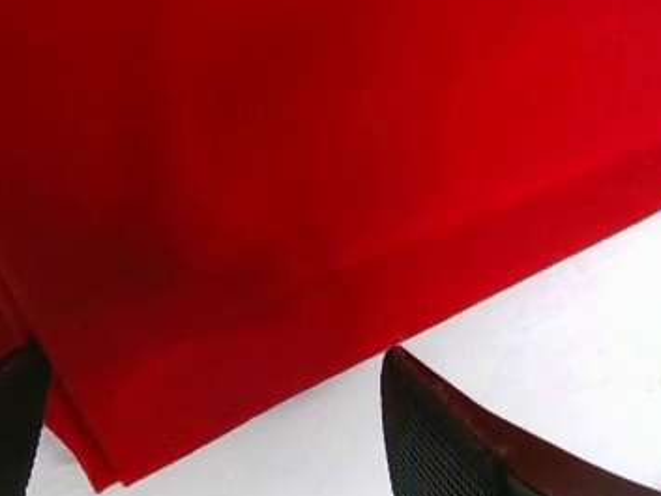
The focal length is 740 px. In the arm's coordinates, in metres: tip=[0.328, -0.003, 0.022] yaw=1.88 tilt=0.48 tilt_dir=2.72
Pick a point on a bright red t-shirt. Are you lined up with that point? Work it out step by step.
Bright red t-shirt: pixel (294, 102)
Going straight down, the gripper lands at: (194, 332)
Gap right in the image ≈ 0.022 m
Gap up in the image ≈ 0.048 m
Image right, in the arm's axes = (cos(yaw), sin(yaw)) = (cos(1.88), sin(1.88)) = (-0.304, 0.953)
Image up, in the arm's axes = (-sin(yaw), cos(yaw)) = (-0.953, -0.304)
Move = gap right × image right + gap up × image up = 0.022 × (-0.304, 0.953) + 0.048 × (-0.953, -0.304) = (-0.052, 0.006) m
Target = tip + move = (0.328, -0.003) + (-0.052, 0.006) = (0.276, 0.003) m
Length of the move = √((-0.052)² + 0.006²) = 0.052 m
Lined up (within 0.02 m)? 0.052 ≥ 0.02, so no
